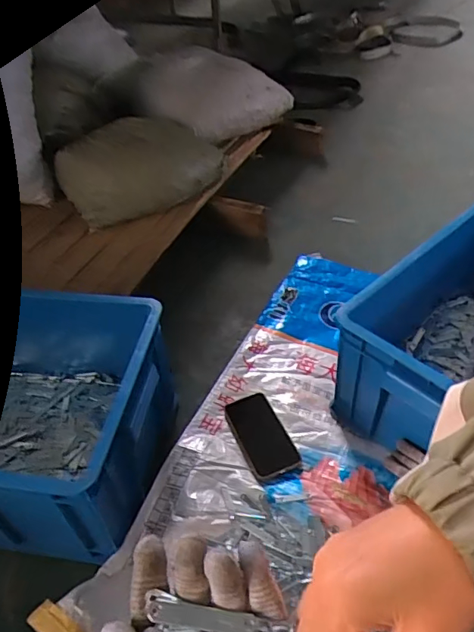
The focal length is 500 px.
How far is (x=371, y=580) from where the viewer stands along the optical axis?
0.682 feet

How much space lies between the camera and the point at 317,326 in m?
0.966

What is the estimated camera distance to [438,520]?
21.4cm

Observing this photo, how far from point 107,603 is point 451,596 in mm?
524

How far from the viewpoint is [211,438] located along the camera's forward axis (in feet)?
2.625

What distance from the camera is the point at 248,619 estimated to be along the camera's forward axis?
9.72 inches

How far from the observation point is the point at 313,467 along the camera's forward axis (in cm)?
74.9

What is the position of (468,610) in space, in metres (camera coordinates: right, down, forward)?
(0.092, 0.117, 0.200)

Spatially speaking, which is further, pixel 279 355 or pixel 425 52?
pixel 425 52

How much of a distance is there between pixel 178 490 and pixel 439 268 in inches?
22.04

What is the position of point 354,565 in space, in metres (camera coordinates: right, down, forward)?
(0.050, 0.107, 0.215)

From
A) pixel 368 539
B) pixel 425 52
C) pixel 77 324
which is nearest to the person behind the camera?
pixel 368 539

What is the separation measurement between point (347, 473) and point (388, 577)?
54.9 cm

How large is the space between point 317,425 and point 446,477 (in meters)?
0.584

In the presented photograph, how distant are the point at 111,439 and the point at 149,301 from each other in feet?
0.710

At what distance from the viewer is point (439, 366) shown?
824 mm

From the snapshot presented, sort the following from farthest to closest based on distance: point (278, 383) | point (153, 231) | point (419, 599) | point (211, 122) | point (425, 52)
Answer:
point (425, 52) > point (211, 122) > point (153, 231) > point (278, 383) > point (419, 599)

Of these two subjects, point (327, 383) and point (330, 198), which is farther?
point (330, 198)

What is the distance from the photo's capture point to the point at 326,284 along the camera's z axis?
41.14 inches

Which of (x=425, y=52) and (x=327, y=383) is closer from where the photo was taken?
(x=327, y=383)

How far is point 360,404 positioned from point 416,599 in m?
0.601

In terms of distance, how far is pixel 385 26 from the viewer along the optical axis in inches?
91.40

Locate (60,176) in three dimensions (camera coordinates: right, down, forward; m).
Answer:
(-0.410, -0.324, 1.163)
